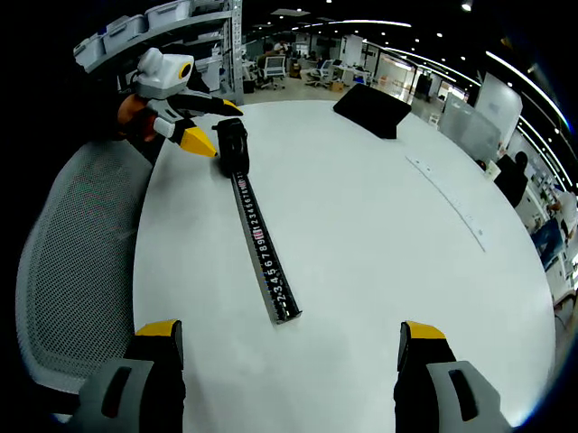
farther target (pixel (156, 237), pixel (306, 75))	pixel (306, 75)
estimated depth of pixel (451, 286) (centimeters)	19.4
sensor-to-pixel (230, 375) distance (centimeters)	13.3
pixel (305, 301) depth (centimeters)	18.4
